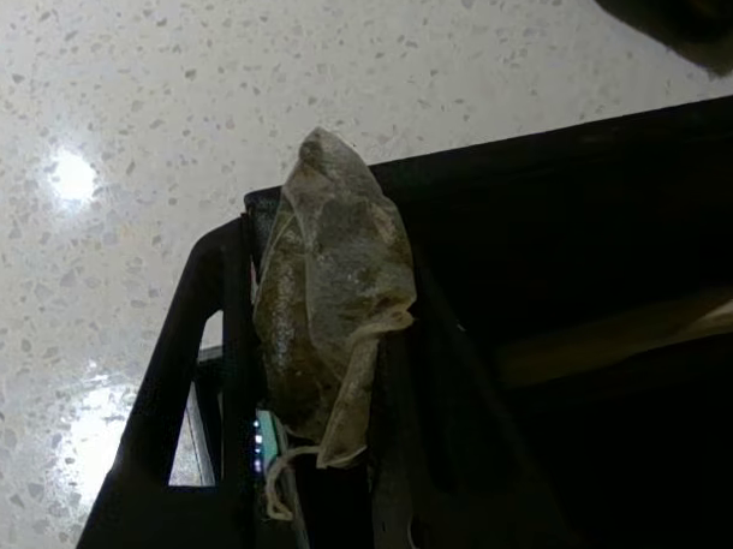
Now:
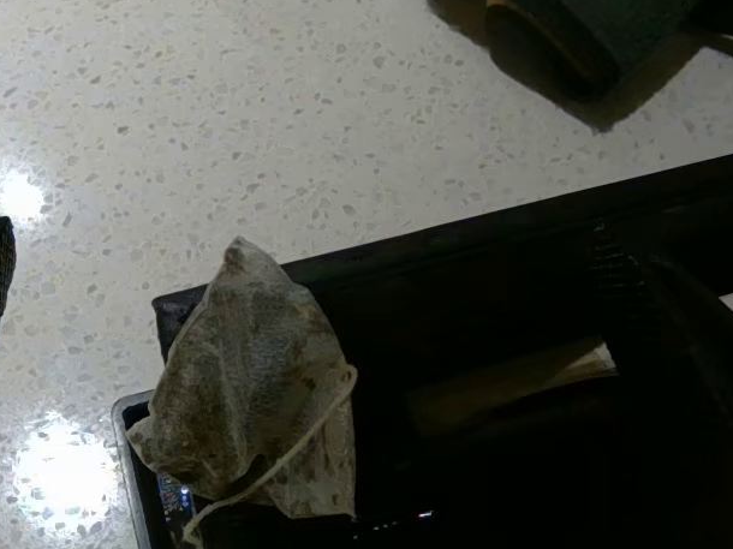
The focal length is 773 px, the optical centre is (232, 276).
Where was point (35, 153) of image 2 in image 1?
[97, 98]
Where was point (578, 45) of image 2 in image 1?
out of view
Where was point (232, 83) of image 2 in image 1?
[308, 25]
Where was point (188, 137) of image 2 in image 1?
[260, 81]
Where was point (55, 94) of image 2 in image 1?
[119, 37]
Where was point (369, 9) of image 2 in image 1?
out of view
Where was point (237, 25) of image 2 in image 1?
out of view
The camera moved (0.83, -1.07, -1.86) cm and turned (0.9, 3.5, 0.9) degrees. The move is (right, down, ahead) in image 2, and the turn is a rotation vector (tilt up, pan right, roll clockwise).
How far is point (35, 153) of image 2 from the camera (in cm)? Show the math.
Same point in image 1: (97, 98)
Lens distortion: small
With the camera's turn undone = (97, 98) rotated by (-0.9, -3.5, -0.9) degrees = (46, 111)
Shift in y = 111 - 153 = -42 px
Pixels from centre = 111 - 276 = -165 px
Depth = (focal length * move down - pixels from centre * move ahead) / shift = (773 * (-1.07) - (-165) * (-1.86)) / (-42) = (-827.11 - 306.9) / (-42) = -1134.01 / (-42) = 27.0 cm
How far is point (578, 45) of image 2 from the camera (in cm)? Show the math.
Same point in image 1: out of view, so can't triangulate
Depth by eye: about 24.8 cm
